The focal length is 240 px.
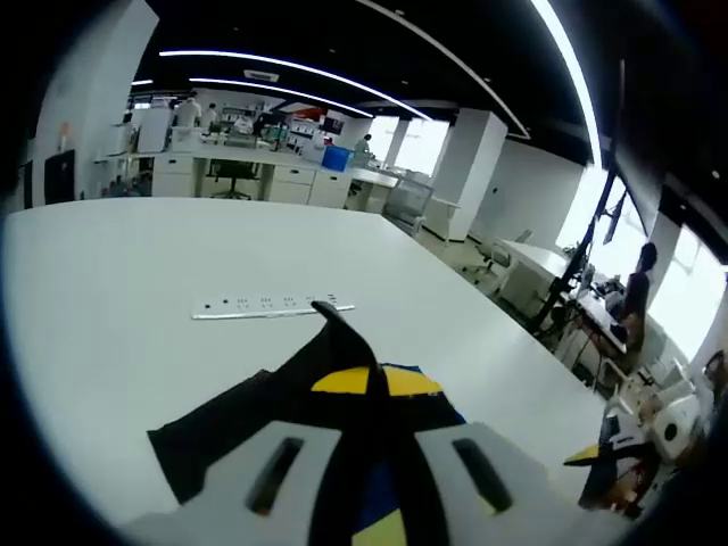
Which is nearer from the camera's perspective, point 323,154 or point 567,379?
point 567,379

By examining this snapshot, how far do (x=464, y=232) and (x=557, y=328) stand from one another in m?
3.015

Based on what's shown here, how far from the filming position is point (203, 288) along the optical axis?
344 millimetres

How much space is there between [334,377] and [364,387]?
17 millimetres

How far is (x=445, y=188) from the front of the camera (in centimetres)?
408.2

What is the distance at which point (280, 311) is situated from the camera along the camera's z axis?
14.78 inches

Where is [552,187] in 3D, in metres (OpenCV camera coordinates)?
(3.410, -1.571, 3.495)

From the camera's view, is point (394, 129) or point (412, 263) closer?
point (412, 263)

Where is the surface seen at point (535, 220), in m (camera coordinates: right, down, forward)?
(3.112, -0.947, 3.849)

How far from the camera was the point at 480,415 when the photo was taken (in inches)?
11.57

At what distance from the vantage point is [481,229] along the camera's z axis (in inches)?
188.00

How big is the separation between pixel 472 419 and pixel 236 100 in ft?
23.257

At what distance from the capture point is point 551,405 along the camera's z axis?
33.0 cm

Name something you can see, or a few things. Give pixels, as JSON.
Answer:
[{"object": "table", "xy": [114, 284]}]

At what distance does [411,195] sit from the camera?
2.628 metres

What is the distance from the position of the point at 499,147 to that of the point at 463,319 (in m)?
4.521

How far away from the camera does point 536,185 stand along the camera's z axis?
3.749 m

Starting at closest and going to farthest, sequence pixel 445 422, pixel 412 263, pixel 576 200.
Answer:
pixel 445 422 → pixel 412 263 → pixel 576 200
